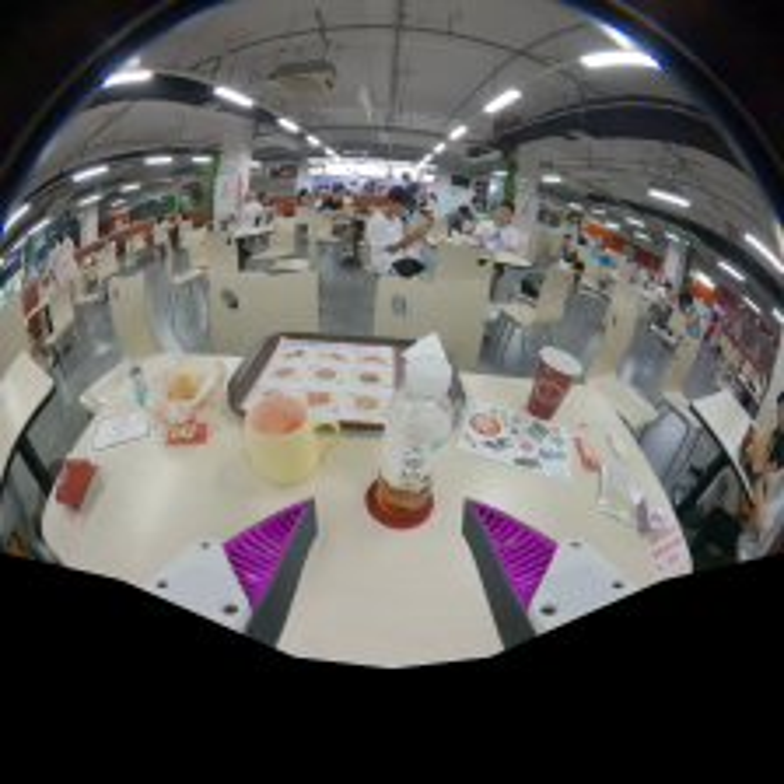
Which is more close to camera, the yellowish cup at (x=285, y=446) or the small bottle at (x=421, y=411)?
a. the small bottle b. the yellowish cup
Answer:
a. the small bottle
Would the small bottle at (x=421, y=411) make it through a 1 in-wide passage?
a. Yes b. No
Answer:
b. No
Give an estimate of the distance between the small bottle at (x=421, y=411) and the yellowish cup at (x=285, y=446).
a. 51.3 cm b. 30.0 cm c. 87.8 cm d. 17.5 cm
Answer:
d. 17.5 cm
